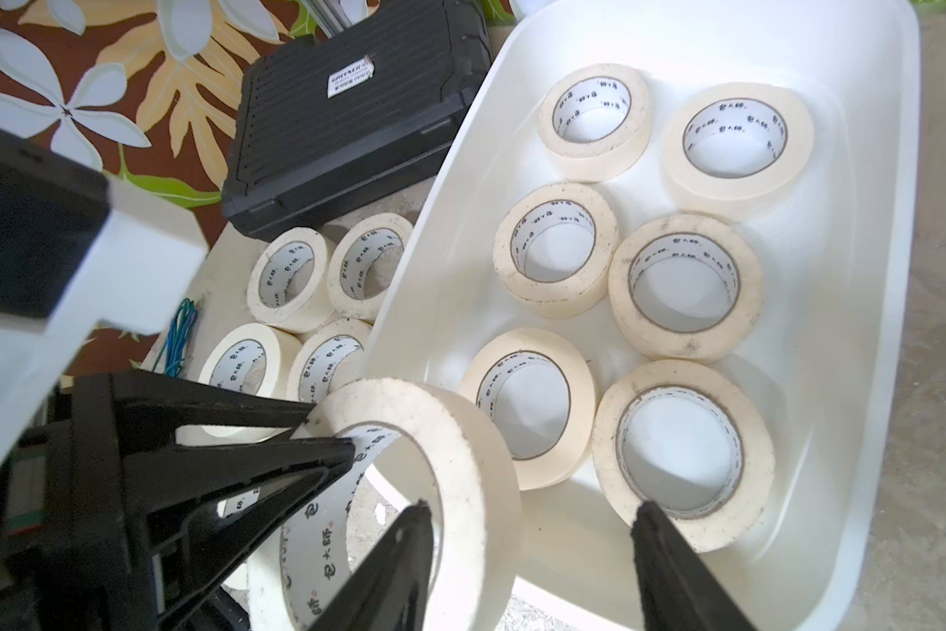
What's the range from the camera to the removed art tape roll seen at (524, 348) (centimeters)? It's about 32.2 centimeters away.
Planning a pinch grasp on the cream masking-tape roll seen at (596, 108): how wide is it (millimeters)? Approximately 107 millimeters.
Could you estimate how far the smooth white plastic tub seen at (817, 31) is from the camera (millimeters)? Close to 320 millimeters.
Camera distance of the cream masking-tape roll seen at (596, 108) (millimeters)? Close to 434 millimeters.
